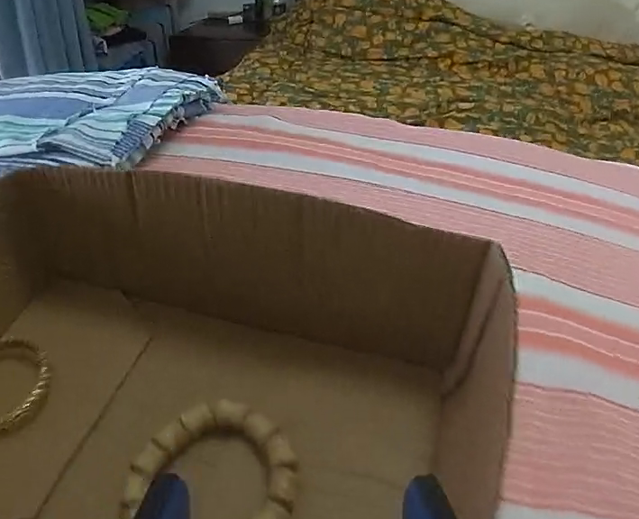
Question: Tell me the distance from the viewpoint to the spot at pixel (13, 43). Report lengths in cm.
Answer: 146.7cm.

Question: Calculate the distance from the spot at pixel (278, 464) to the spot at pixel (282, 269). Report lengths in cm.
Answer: 10.2cm.

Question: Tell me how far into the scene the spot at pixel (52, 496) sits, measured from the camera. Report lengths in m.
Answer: 0.228m.

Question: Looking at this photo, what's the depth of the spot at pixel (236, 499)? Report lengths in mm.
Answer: 232mm.

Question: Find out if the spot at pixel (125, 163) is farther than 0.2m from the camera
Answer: Yep.

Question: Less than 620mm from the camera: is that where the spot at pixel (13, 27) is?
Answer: Nope.

